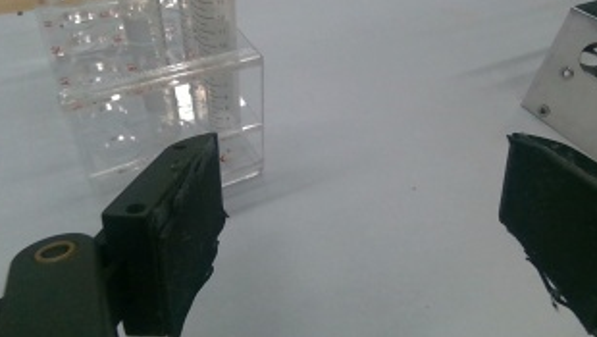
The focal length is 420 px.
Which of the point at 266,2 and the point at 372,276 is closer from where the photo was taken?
the point at 372,276

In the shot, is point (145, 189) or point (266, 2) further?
point (266, 2)

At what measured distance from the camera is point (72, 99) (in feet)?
0.497

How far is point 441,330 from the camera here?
0.566ft

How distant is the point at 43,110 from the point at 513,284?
0.895 ft

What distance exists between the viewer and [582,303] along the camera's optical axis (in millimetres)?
73

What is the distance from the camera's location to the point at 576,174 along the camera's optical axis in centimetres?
7.4

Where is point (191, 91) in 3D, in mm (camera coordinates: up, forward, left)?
(32, 177, 44)

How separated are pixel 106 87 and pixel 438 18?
31.1 centimetres

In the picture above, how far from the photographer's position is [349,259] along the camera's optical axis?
0.636 ft

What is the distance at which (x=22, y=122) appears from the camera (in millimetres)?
246

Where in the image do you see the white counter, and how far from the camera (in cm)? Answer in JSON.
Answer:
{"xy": [374, 116], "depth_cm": 26.7}

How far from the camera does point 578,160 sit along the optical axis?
77mm

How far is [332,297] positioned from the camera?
0.592 feet

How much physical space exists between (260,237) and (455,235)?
9.6 centimetres

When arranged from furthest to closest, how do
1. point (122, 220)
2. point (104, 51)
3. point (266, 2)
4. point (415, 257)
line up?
point (266, 2) > point (415, 257) > point (104, 51) > point (122, 220)

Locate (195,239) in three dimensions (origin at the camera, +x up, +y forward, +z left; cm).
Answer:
(-1.3, 8.1, 1.9)

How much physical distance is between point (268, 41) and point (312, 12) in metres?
0.065
